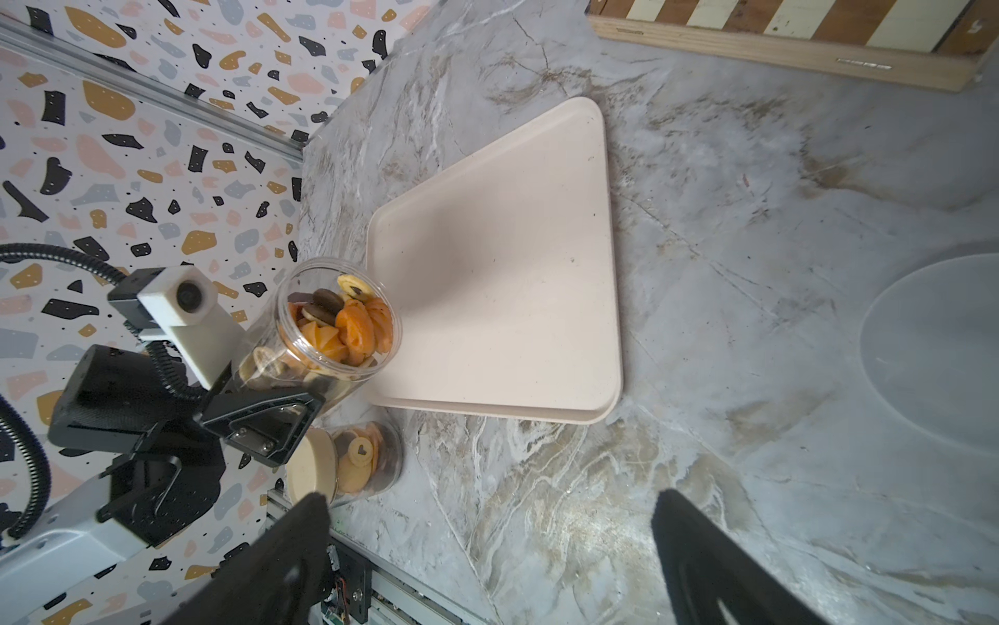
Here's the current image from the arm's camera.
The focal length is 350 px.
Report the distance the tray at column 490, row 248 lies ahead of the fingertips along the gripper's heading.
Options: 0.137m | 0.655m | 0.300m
0.300m
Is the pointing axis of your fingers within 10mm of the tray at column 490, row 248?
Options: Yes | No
No
